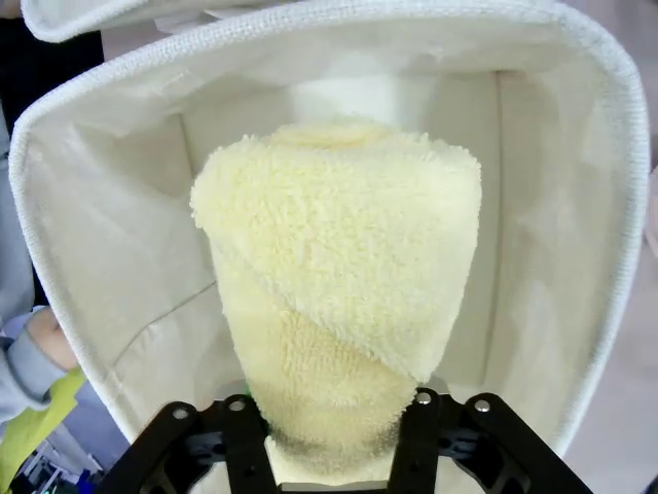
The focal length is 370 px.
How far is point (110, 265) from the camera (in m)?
0.168
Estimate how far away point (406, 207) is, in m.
0.076
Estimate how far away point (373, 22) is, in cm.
8.6
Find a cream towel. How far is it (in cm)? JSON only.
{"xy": [339, 223], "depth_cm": 7.7}
